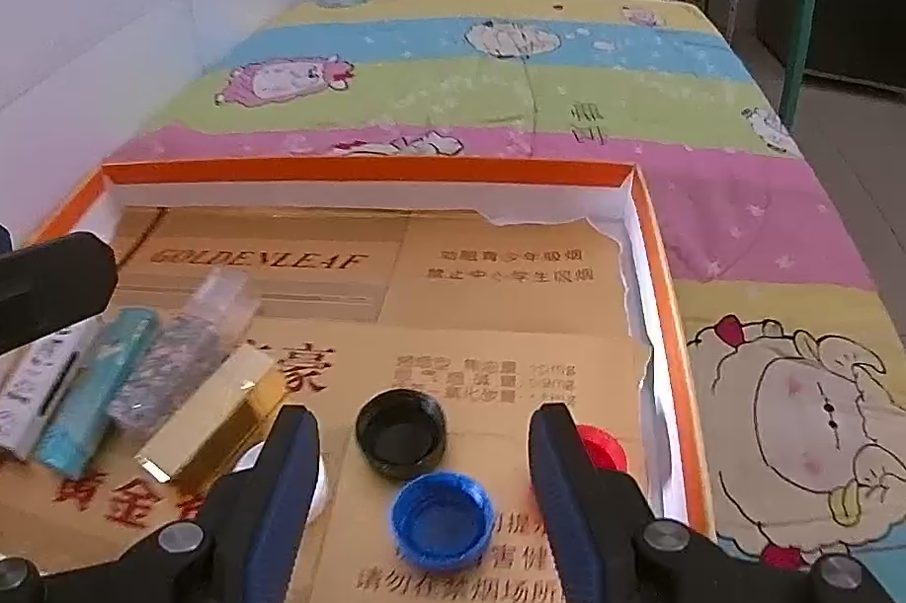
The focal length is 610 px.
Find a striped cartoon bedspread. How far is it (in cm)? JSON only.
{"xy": [821, 444], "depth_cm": 18.8}
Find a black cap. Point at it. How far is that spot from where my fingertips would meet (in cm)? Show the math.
Where the fingertips would meet: pixel (433, 430), depth ~ 12.9 cm
Black cap: pixel (398, 426), depth ~ 19.8 cm
Ahead = object depth - fingertip depth = 19.8 - 12.9 = 6.9 cm
Right of the fingertips ~ -1.1 cm
Down from the fingertips ~ 1.8 cm
Distance = sqrt(ahead**2 + right**2 + down**2) = sqrt(6.9**2 + (-1.1)**2 + 1.8**2) = 7.2 cm
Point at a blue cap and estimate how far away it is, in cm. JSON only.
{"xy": [443, 515], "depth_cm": 18.0}
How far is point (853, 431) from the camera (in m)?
0.189
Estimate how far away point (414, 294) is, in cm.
26.1
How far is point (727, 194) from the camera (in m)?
0.317
